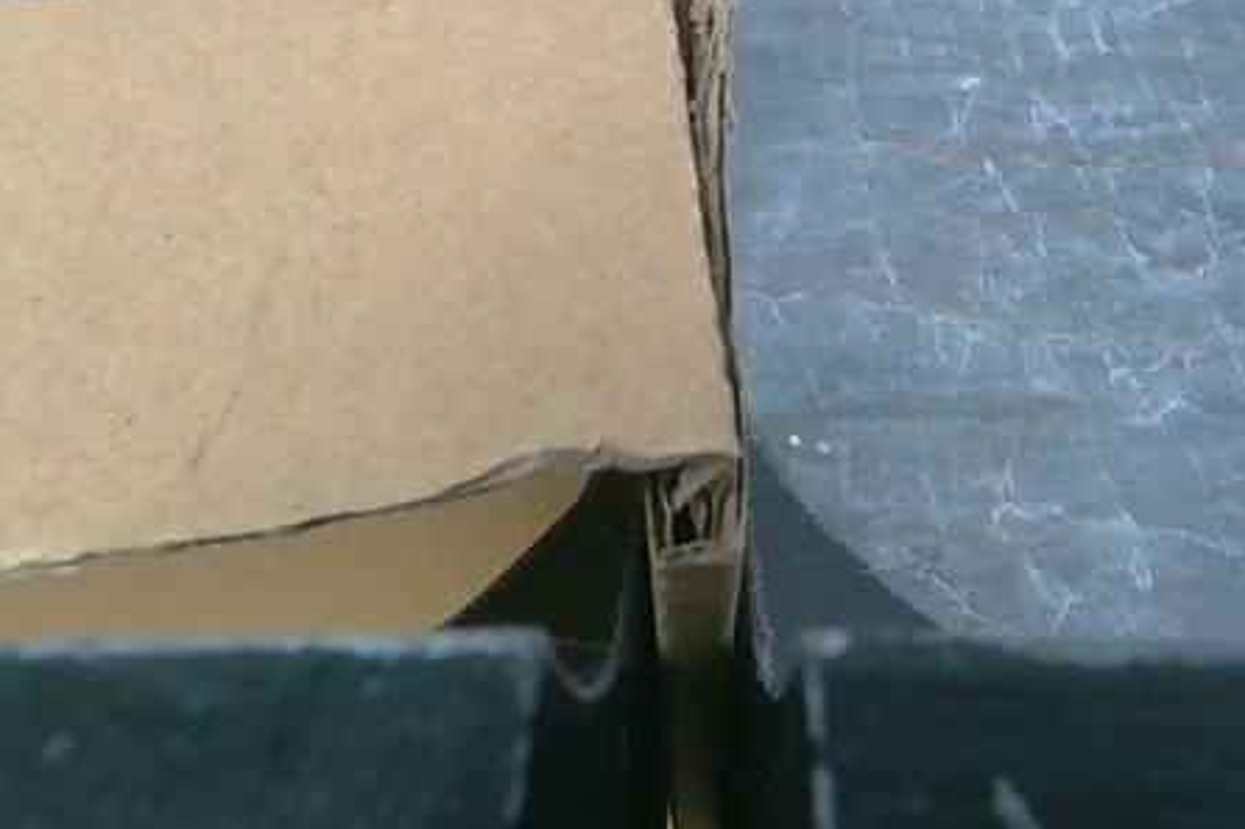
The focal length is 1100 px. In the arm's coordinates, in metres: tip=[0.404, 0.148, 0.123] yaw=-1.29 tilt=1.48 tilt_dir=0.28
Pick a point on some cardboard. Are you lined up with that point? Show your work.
Cardboard: at (249, 300)
Where the gripper would land if lowered vertically: (690, 436)
Gap right in the image ≈ -0.032 m
Gap up in the image ≈ -0.022 m (measured parallel to the ground, though from here the point appears above the landing spot)
Image right, in the arm's axes = (cos(yaw), sin(yaw)) = (cos(-1.29), sin(-1.29)) = (0.277, -0.961)
Image up, in the arm's axes = (-sin(yaw), cos(yaw)) = (0.961, 0.277)
Move = gap right × image right + gap up × image up = -0.032 × (0.277, -0.961) + (-0.022) × (0.961, 0.277) = (-0.030, 0.025) m
Goal = tip + move = (0.404, 0.148) + (-0.030, 0.025) = (0.374, 0.173) m
Distance to move = √((-0.030)² + 0.025²) = 0.039 m
Lined up (within 0.02 m)? 0.039 ≥ 0.02, so no
